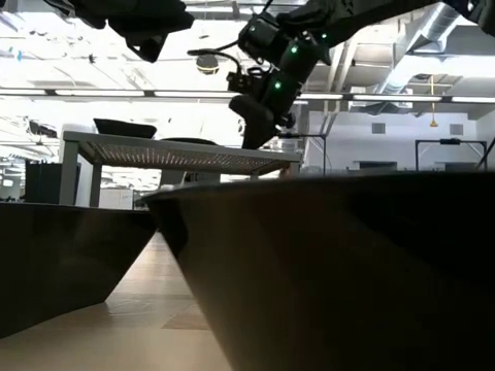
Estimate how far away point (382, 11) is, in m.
0.50
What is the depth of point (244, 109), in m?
0.48
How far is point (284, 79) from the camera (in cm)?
52.6
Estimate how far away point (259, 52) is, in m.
0.55
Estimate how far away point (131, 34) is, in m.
0.32
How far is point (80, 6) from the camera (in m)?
0.30
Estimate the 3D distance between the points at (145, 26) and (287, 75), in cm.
25.2
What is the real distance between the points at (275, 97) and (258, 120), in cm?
7.6
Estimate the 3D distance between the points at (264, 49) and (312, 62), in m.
0.08
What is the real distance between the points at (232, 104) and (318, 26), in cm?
17.4
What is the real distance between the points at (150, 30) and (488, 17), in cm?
43.0
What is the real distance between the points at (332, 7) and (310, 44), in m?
0.06
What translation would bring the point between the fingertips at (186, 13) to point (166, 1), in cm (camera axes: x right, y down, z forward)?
-1.2, -0.4, -1.3
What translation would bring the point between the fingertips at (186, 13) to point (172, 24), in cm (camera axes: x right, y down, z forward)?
-1.5, 0.4, 1.0
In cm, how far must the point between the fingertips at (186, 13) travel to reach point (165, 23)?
2.5
